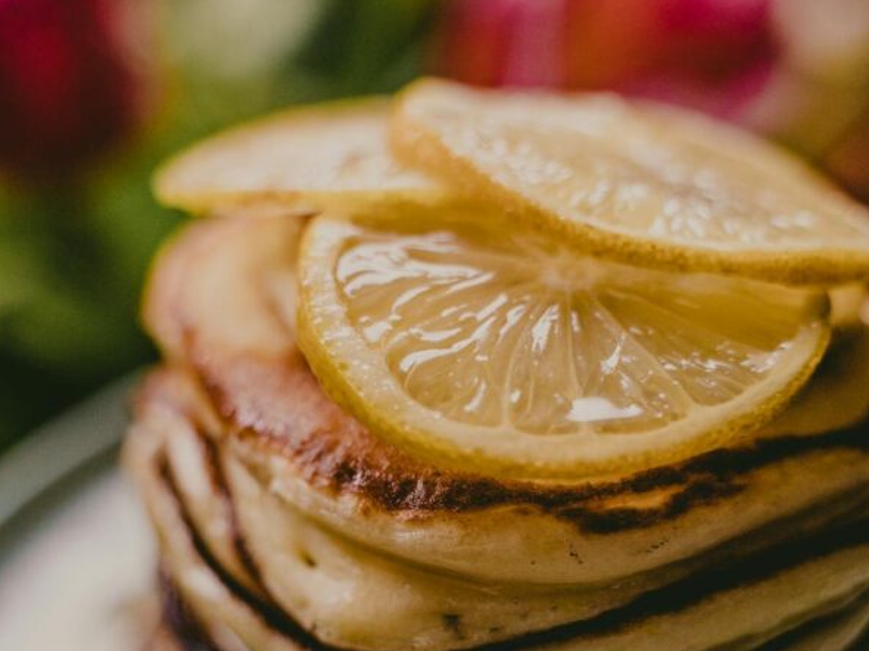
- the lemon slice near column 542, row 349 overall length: 2.2 inches.
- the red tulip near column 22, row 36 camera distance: 14.2 inches.
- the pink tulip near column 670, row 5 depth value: 15.2 inches.
